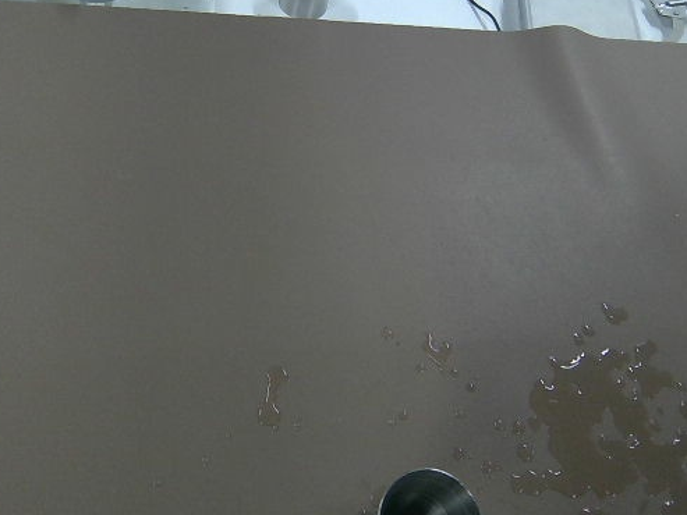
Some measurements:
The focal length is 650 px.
**Question:** Point <317, 272> and point <470, 96>: which of them is farther from the lens?
**Answer:** point <470, 96>

**Question:** Depth-wise, point <349, 63> or point <67, 379>: which comes first?
**Answer:** point <67, 379>

**Question:** Estimate how far from the lens point <453, 49> is. Use millimetres.
**Answer:** 600

**Question:** So how far away from us is point <180, 210> in this picture? Use millimetres.
**Answer:** 466

**Question:** What's the camera's distance to point <516, 181>? Use millimetres.
**Answer:** 535

